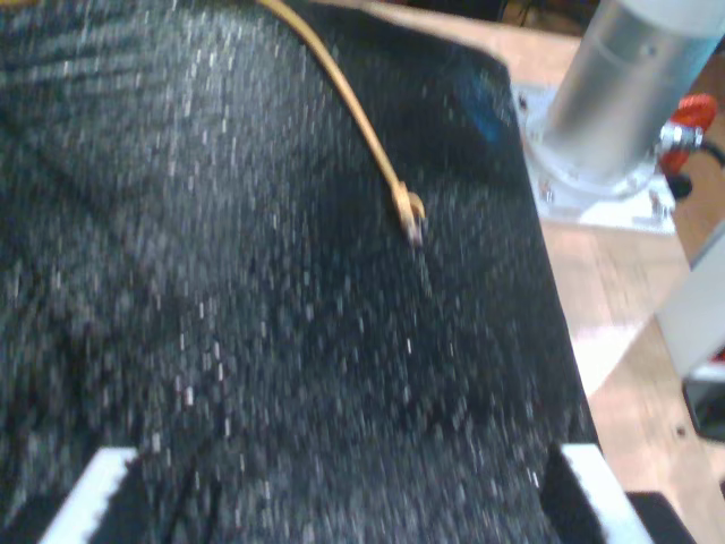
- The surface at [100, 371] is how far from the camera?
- 12.8in
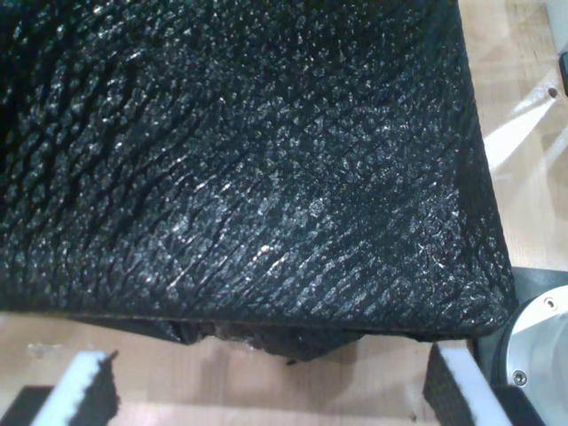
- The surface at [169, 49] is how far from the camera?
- 11.5in
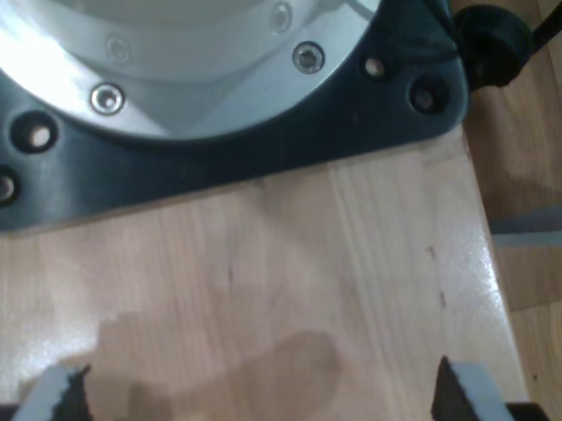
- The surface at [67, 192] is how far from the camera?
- 6.5in
